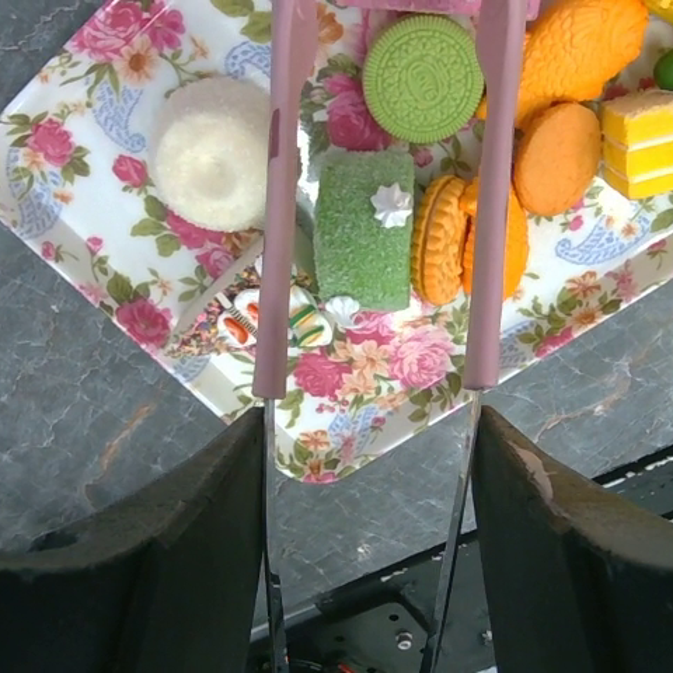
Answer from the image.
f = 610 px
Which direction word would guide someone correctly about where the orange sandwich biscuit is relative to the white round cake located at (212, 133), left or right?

Right

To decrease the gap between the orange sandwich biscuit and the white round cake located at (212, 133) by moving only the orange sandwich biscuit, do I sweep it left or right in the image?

Left

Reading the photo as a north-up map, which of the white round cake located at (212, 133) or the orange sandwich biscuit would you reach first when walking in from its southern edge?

The orange sandwich biscuit

